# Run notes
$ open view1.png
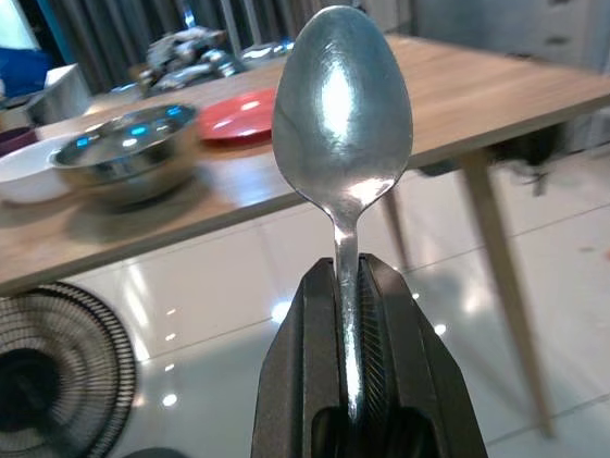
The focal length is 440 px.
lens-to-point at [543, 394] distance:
801 millimetres.
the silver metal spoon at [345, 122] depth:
119 millimetres.
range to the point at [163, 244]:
413 millimetres.
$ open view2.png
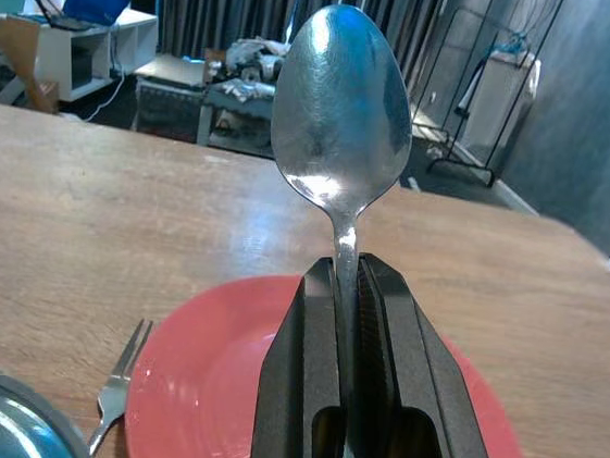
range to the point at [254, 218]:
436 millimetres.
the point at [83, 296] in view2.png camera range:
283 millimetres.
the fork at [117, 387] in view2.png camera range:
232 millimetres.
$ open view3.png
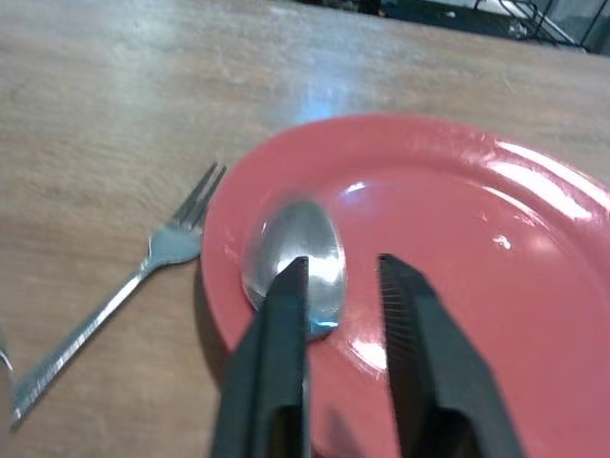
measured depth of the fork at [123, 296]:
168 millimetres.
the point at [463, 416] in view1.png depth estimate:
69 millimetres.
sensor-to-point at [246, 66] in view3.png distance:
328 millimetres.
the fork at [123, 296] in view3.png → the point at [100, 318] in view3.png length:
11 millimetres.
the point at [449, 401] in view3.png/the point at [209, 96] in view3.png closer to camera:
The point at [449, 401] in view3.png.
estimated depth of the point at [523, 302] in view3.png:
193 millimetres.
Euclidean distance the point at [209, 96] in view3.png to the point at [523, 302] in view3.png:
217 millimetres.
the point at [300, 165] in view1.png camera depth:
126 millimetres.
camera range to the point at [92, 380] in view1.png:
649 millimetres.
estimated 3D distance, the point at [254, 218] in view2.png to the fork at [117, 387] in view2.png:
230 millimetres.
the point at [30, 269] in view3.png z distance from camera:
170 millimetres.
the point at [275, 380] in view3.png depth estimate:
69 millimetres.
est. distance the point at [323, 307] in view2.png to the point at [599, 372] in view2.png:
366 millimetres.
